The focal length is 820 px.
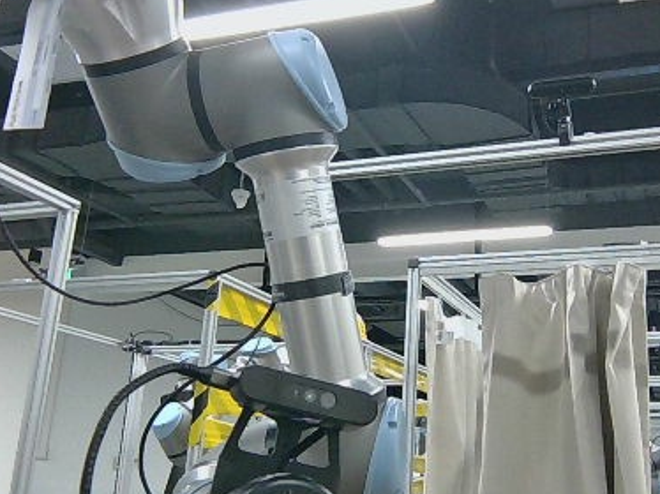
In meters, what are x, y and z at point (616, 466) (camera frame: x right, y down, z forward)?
(0.646, 0.498, 1.784)

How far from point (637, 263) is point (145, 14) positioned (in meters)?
1.523

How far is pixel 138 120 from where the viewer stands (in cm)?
89.3

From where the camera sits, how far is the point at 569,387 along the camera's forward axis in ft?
6.271

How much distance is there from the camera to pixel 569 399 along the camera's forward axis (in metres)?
1.904

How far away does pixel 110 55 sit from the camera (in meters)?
0.858

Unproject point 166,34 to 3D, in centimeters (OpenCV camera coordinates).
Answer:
(-16.8, -22.0, 87.1)

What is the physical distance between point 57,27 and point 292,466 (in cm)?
50.2

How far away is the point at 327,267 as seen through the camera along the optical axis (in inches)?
32.02

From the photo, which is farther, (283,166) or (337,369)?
(283,166)

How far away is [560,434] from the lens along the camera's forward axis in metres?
1.915

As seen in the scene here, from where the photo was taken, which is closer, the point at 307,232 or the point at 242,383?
the point at 242,383

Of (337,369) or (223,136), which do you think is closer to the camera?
(337,369)

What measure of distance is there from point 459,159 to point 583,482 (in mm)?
817

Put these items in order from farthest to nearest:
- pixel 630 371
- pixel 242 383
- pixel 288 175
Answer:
pixel 630 371
pixel 288 175
pixel 242 383

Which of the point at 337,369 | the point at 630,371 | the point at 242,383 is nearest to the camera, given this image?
the point at 242,383

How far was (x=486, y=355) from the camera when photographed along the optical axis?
81.75 inches

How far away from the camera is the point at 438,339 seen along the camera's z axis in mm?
2433

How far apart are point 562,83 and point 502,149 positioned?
16.2 centimetres

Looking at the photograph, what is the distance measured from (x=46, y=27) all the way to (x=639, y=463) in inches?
59.90

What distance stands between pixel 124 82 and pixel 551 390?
4.740 ft

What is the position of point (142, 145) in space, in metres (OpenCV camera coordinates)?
(-0.202, -0.110, 0.913)

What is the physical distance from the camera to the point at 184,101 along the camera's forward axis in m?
0.888
